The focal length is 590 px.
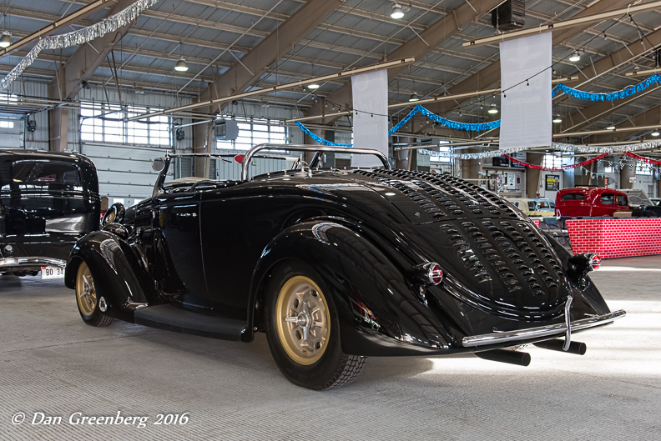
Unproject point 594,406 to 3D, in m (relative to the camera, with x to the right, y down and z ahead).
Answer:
(1.31, 0.92, 2.94)

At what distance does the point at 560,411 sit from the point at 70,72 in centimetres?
2350

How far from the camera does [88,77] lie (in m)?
21.8

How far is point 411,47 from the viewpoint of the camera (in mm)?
23562

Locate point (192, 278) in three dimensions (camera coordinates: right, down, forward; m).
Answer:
(-0.98, 0.41, 4.24)

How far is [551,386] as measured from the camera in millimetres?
3318

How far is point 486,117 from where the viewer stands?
120ft

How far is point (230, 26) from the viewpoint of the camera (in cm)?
2077

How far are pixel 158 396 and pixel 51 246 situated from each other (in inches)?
215

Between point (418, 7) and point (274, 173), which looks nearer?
point (274, 173)

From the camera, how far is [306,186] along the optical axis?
11.7ft

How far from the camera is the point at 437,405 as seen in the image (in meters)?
2.96

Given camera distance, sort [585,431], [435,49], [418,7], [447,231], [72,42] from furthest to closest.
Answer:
[435,49], [418,7], [72,42], [447,231], [585,431]

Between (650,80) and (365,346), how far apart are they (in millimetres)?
18980

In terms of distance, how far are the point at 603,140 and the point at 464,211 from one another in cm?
4432

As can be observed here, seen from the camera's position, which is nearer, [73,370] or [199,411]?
[199,411]

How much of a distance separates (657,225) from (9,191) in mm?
14196

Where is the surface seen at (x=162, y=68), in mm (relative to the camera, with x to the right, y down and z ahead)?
(-7020, -6341, 24812)

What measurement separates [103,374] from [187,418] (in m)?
1.06

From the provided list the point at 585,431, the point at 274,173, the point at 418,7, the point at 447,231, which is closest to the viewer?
the point at 585,431

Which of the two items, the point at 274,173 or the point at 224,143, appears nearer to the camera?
the point at 274,173

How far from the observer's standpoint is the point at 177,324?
12.8 ft

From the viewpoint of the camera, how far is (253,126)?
97.8 ft
